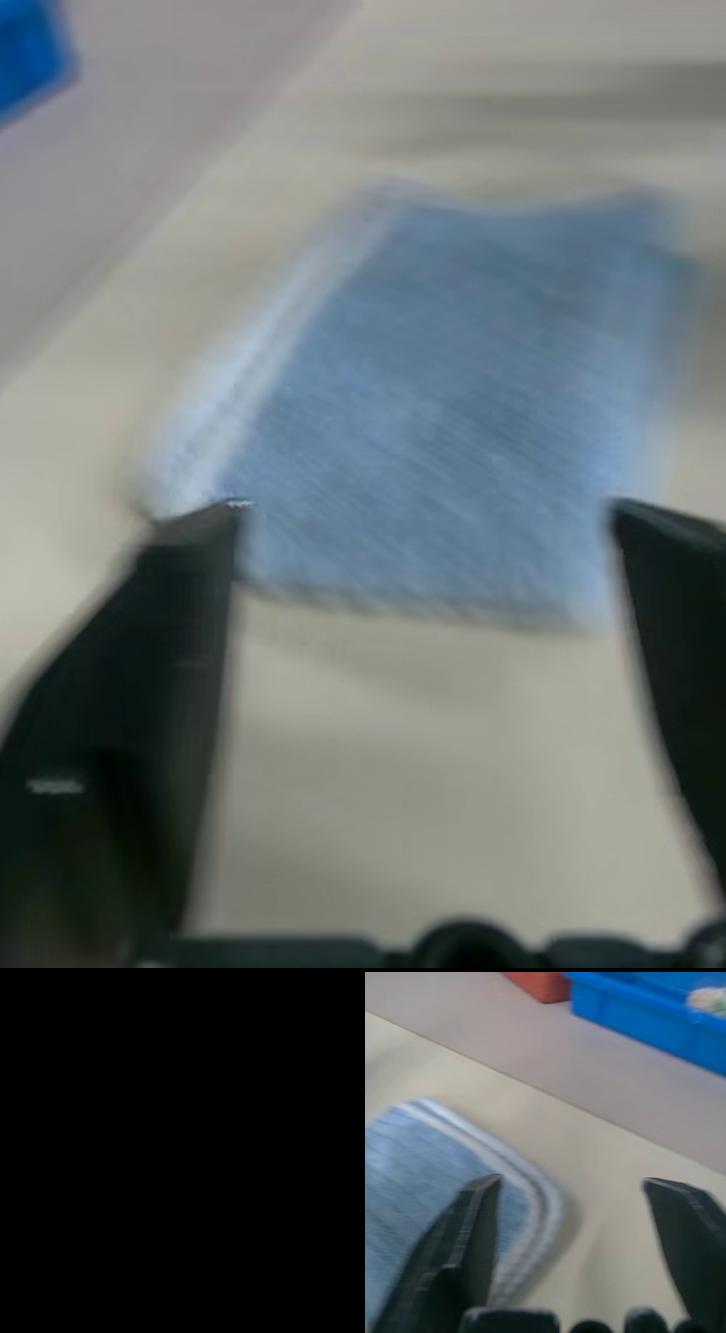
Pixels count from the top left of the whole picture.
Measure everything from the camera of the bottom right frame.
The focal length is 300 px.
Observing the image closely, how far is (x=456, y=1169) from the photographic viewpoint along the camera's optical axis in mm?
211

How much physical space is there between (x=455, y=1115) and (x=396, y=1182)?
77 millimetres

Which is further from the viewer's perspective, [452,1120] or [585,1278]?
[452,1120]

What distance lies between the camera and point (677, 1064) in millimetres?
360

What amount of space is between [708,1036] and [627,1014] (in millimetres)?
99

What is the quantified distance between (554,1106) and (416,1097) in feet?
0.401

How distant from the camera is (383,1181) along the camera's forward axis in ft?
0.647

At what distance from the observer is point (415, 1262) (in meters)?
0.061

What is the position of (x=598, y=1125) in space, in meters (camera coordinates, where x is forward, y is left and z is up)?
(0.265, -0.047, 0.024)

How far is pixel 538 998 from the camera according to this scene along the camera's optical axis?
17.00 inches

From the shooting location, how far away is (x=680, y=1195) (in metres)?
0.080

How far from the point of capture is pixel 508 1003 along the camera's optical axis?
0.417 m

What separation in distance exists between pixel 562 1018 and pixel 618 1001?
0.079 m

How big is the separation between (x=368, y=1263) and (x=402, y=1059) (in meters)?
0.208

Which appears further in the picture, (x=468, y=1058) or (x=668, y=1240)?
(x=468, y=1058)

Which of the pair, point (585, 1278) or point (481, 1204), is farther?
point (585, 1278)

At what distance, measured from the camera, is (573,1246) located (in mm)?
187

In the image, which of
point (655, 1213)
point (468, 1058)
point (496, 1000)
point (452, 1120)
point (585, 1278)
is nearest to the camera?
point (655, 1213)

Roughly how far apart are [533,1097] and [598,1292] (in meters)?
0.177

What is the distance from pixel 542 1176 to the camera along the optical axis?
8.52 inches

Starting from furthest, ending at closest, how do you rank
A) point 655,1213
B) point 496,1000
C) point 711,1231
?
point 496,1000 > point 655,1213 > point 711,1231

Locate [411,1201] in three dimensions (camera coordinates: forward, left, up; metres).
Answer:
(0.189, 0.085, -0.031)

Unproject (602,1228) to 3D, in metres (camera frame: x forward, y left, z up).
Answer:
(0.198, -0.038, -0.051)
